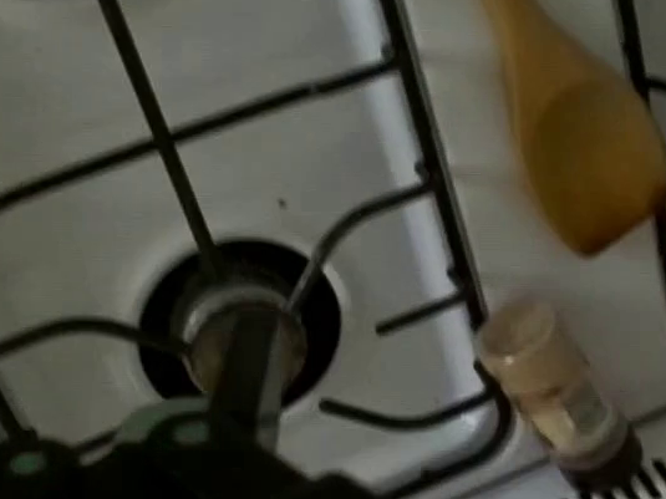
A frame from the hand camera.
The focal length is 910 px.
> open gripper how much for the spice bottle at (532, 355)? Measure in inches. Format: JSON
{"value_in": 1.5}
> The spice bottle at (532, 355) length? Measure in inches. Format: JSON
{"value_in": 4.2}
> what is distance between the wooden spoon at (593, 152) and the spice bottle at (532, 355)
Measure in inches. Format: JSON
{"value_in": 3.9}
